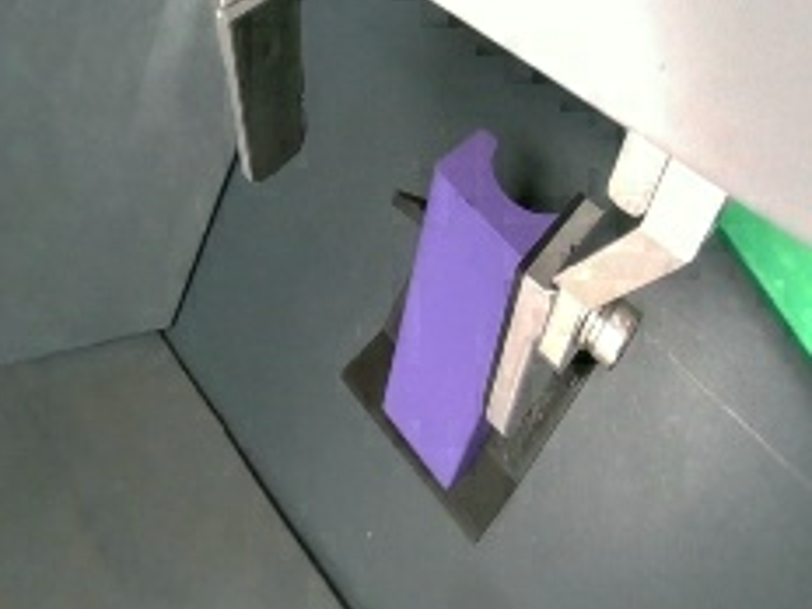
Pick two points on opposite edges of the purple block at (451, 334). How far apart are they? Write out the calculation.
Actual size ≈ 14.5 cm
Edges: (416, 451), (496, 186)
Size in the image = √((496 - 416)² + (451 - 186)²) = 277 px
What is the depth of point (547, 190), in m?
0.326
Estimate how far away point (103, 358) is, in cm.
49.7
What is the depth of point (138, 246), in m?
0.464
